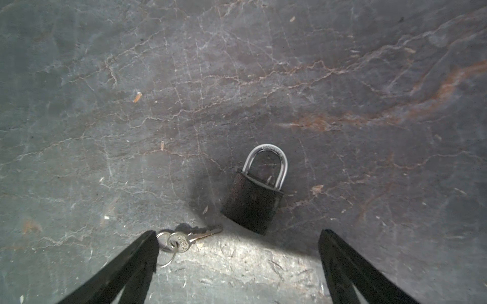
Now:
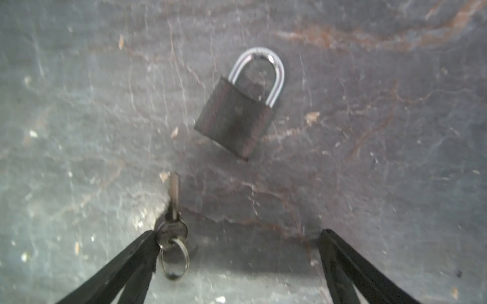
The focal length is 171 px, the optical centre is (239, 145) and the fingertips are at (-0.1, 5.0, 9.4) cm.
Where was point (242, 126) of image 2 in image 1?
[258, 210]
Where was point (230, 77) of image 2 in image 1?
[244, 168]
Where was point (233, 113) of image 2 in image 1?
[249, 199]
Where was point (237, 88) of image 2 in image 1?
[250, 178]
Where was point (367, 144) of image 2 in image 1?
[372, 208]
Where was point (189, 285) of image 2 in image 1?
out of view
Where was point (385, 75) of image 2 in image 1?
[380, 147]
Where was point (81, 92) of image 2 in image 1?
[137, 184]
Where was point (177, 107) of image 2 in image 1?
[206, 190]
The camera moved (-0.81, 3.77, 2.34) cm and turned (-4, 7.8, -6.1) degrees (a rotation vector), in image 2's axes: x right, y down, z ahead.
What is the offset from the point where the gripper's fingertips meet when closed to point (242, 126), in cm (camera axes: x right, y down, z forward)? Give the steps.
Same point in image 1: (258, 210)
Lens distortion: small, but non-square pixels can throw off triangulation
Estimated depth ≈ 8.2 cm
Right of the camera = (x − centre x) × depth / focal length = (242 − 239) × 8.2 / 171 = 0.1 cm
Down from the camera = (y − centre y) × depth / focal length = (126 − 145) × 8.2 / 171 = -0.9 cm
From the fingertips = (right, down, depth) − fingertips = (0.1, -0.9, 8.2) − (-0.1, 5.0, 9.4) = (0.2, -5.9, -1.2) cm
Between the fingers? no
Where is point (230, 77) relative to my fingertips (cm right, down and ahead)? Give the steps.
Same point in image 1: (244, 168)
Lens distortion: small
With the camera's turn undone = (244, 168) rotated by (4, -7.8, 6.1) degrees = (219, 155)
Disparity in y = 155 − 77 = 78 px
Pixels from centre = 155 − 145 = 10 px
Depth = (focal length × move down − pixels from centre × move ahead) / disparity = (171 × 3.77 − 10 × 2.34) / 78 = (644.67 − 23.4) / 78 = 621.27 / 78 = 8.0 cm
Right of the camera ≈ -0.4 cm
Down from the camera ≈ -3.0 cm
From the fingertips = (right, down, depth) − fingertips = (-0.4, -3.0, 8.0) − (-0.1, 5.0, 9.4) = (-0.3, -8.0, -1.4) cm
Between the fingers? no
